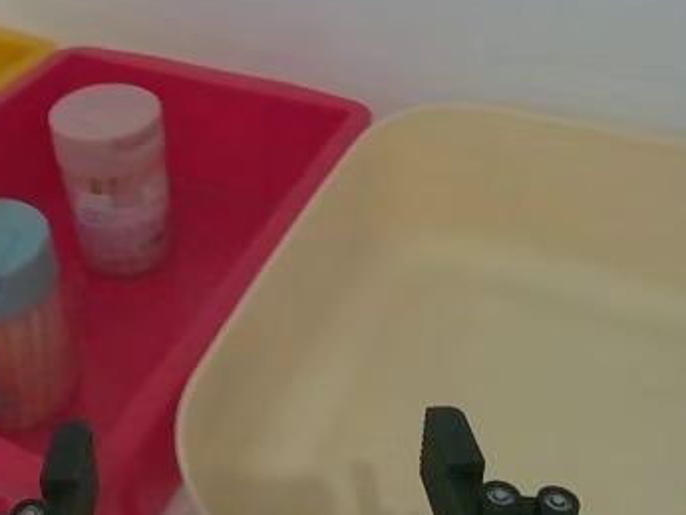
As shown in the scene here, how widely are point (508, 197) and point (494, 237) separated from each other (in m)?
0.023

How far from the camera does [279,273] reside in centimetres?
27.6

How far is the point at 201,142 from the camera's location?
41.0 centimetres

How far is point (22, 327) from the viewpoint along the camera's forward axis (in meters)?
0.264

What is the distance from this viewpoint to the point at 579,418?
1.096ft

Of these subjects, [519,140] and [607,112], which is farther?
[607,112]

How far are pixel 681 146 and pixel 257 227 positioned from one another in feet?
0.643

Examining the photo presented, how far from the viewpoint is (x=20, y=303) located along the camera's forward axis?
0.258 meters

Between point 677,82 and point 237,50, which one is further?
point 237,50

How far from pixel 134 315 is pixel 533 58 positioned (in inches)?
9.19

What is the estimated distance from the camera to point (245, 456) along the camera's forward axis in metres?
0.295

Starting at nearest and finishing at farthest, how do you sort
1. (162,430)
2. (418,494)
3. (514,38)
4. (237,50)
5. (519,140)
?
1. (162,430)
2. (418,494)
3. (519,140)
4. (514,38)
5. (237,50)

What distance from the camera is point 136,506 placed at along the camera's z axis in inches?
9.60

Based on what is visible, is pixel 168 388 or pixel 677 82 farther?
pixel 677 82

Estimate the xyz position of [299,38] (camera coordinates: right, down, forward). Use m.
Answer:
(-0.026, -0.124, 0.445)

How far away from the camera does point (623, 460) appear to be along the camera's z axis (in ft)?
1.051

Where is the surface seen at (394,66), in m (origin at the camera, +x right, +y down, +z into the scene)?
(0.027, -0.104, 0.435)

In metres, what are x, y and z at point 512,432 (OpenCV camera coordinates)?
(0.067, 0.071, 0.326)

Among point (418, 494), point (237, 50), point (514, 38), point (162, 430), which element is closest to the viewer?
point (162, 430)

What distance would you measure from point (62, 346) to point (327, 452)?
0.111 meters

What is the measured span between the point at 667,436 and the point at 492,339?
0.257 feet

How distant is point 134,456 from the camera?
0.724 ft

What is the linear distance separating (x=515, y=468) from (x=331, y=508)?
2.94 inches
